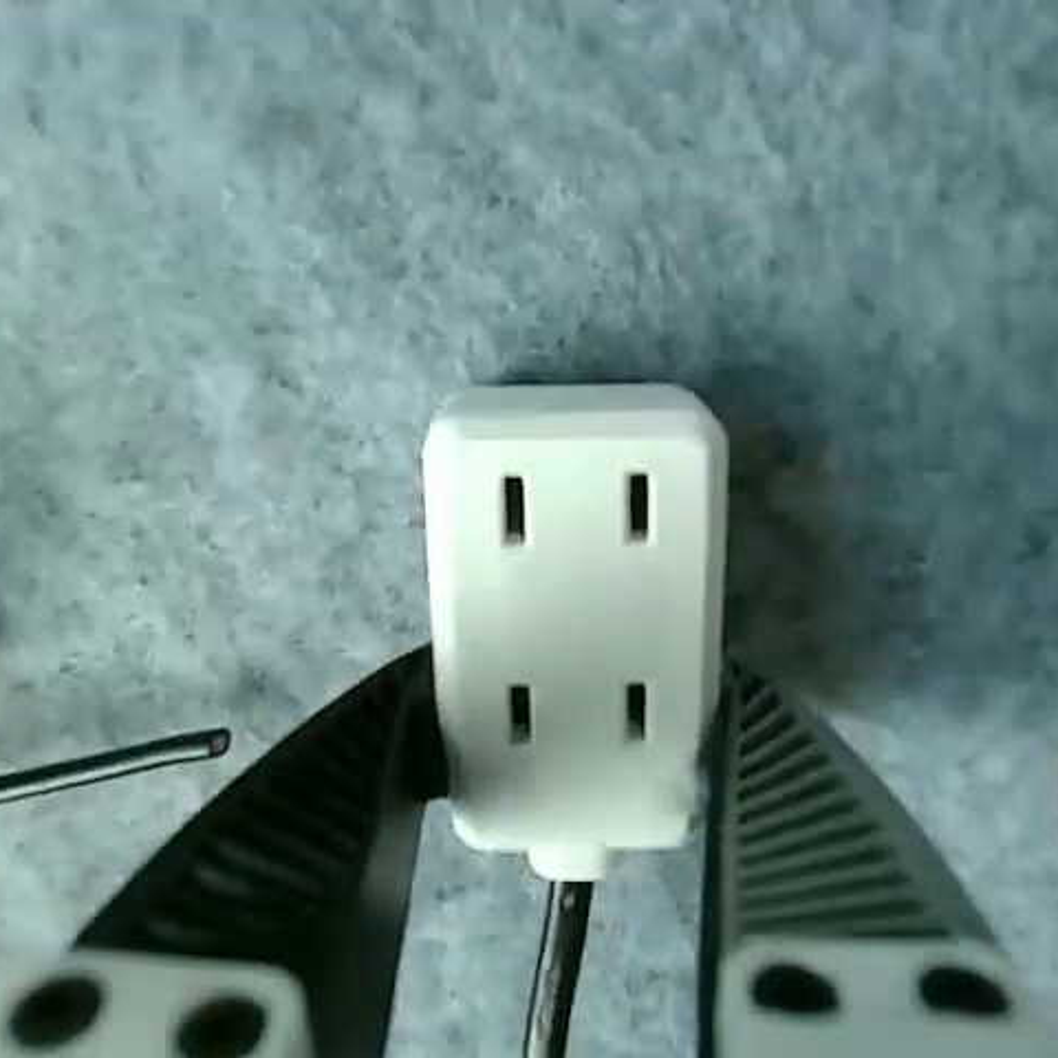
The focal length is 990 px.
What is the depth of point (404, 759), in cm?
10.9
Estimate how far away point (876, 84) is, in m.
0.09
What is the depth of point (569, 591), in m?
0.10
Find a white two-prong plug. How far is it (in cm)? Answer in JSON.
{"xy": [571, 497], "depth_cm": 9.7}
